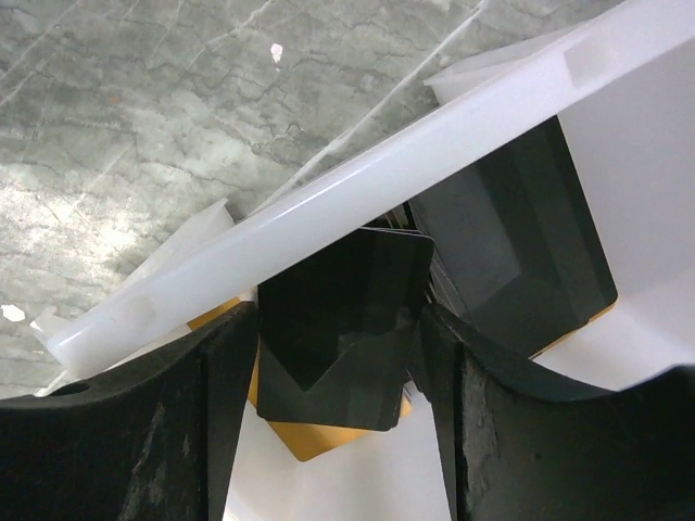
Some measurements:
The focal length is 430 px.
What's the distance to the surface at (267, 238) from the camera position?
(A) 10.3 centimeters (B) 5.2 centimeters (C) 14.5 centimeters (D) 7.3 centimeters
D
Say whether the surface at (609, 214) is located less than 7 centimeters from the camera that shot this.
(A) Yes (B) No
B
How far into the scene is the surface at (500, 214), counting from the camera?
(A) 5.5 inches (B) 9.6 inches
A
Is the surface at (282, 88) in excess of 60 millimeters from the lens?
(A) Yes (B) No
A
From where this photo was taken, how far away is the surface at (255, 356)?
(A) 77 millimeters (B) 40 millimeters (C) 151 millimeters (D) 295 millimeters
C
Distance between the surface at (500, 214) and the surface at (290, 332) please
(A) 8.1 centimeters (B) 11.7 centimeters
A
